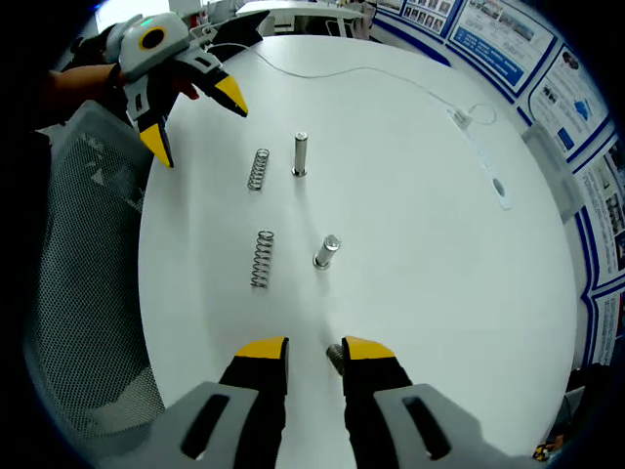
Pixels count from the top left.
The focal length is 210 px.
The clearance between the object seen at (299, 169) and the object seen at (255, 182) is 1.1 inches.
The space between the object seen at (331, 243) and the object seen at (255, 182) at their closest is 3.8 inches.
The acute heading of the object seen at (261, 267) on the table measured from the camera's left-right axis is 85°.
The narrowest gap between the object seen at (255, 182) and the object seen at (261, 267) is 1.9 inches.
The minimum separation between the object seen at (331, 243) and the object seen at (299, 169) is 3.7 inches.
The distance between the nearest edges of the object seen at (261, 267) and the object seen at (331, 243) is 1.6 inches.
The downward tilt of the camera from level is 69°.
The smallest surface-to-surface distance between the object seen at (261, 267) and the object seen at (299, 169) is 2.8 inches.
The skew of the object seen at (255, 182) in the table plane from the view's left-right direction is 84°.
